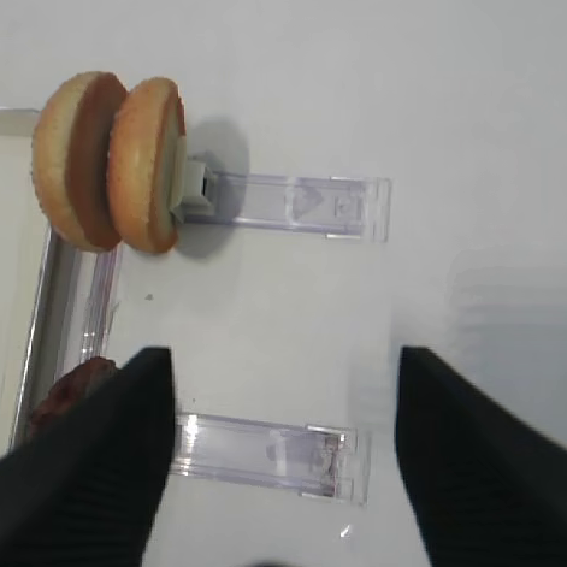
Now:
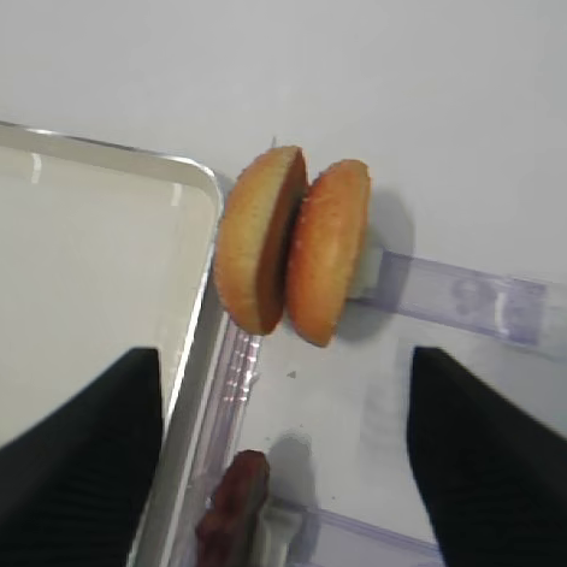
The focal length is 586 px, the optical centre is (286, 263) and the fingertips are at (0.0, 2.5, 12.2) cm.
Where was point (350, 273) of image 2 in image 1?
[152, 172]
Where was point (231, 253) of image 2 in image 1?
[41, 165]
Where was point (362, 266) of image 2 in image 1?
[179, 174]
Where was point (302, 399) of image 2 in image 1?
[162, 317]
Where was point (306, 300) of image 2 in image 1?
[118, 202]
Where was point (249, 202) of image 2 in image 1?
[51, 117]
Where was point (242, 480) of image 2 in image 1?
[79, 376]
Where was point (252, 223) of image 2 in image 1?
[54, 135]
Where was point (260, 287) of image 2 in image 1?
[74, 195]
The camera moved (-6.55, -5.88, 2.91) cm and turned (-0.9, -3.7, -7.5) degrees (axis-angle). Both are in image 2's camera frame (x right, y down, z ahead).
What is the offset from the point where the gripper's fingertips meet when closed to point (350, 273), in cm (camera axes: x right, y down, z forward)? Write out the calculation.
Same point in image 1: (152, 172)
Lens distortion: small
Corrected for the turn = (152, 172) rotated by (0.9, 3.7, 7.5) degrees = (204, 150)
Parallax in x = 204 - 350 = -146 px
Pixels from centre = 204 - 286 = -82 px
Depth = (focal length × move right - pixels from centre × move ahead) / parallax = (586 × (-6.55) - (-82) × 2.91) / (-146) = (-3838.3 - (-238.62)) / (-146) = -3599.68 / (-146) = 24.7 cm
Right of the camera = (x - centre x) × depth / focal length = (350 - 286) × 24.7 / 586 = 2.7 cm
Down from the camera = (y - centre y) × depth / focal length = (273 - 263) × 24.7 / 586 = 0.4 cm
Offset = (right, down, depth) - fingertips = (2.7, 0.4, 24.7) - (0.0, 2.5, 12.2) = (2.7, -2.1, 12.5) cm
Would closing now pinch that exact spot? no
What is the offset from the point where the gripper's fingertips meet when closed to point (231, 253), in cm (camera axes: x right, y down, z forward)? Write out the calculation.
Same point in image 1: (41, 165)
Lens distortion: small
Corrected for the turn = (41, 165) rotated by (0.9, 3.7, 7.5) degrees = (99, 130)
Parallax in x = 99 - 231 = -132 px
Pixels from centre = 99 - 286 = -187 px
Depth = (focal length × move right - pixels from centre × move ahead) / parallax = (586 × (-6.55) - (-187) × 2.91) / (-132) = (-3838.3 - (-544.17)) / (-132) = -3294.13 / (-132) = 25.0 cm
Right of the camera = (x - centre x) × depth / focal length = (231 - 286) × 25.0 / 586 = -2.3 cm
Down from the camera = (y - centre y) × depth / focal length = (253 - 263) × 25.0 / 586 = -0.4 cm
Offset = (right, down, depth) - fingertips = (-2.3, -0.4, 25.0) - (0.0, 2.5, 12.2) = (-2.3, -2.9, 12.8) cm
Would closing now pinch that exact spot? no
